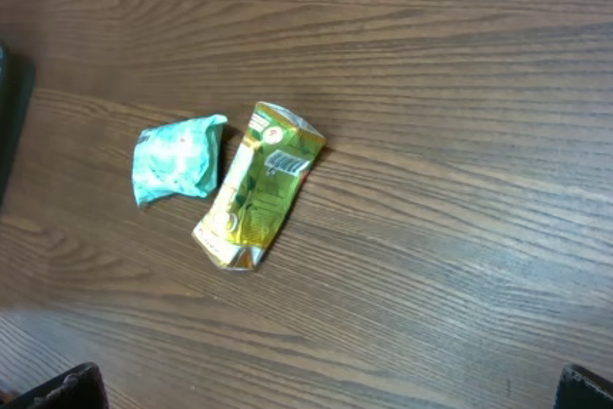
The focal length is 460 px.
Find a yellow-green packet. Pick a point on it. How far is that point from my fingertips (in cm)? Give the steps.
Where the fingertips would meet: at (326, 389), depth ≈ 9.5 cm
Yellow-green packet: at (237, 228), depth ≈ 36.7 cm
Forward = object depth - fingertip depth = 36.7 - 9.5 = 27.2 cm
Right of the fingertips ≈ -7.0 cm
Down from the fingertips ≈ -2.8 cm
Distance = sqrt(forward^2 + right^2 + down^2) = sqrt(27.2^2 + (-7.0)^2 + (-2.8)^2) = 28.2 cm
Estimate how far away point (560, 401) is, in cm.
9.3
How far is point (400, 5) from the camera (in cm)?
38.8
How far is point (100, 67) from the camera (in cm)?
54.5
